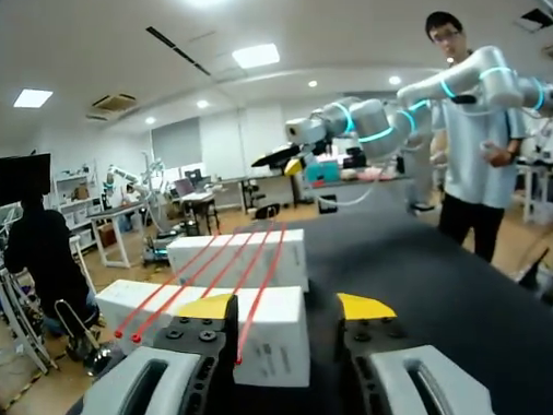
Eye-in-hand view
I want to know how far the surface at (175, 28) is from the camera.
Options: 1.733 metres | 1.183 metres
1.733 metres
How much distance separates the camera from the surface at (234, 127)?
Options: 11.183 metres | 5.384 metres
5.384 metres
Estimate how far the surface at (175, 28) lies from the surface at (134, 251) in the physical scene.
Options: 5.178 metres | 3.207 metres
3.207 metres
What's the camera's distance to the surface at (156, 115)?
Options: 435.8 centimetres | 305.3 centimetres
435.8 centimetres
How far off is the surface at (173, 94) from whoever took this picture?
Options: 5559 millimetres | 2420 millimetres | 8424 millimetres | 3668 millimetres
3668 millimetres
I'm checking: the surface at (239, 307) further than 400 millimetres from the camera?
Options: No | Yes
No
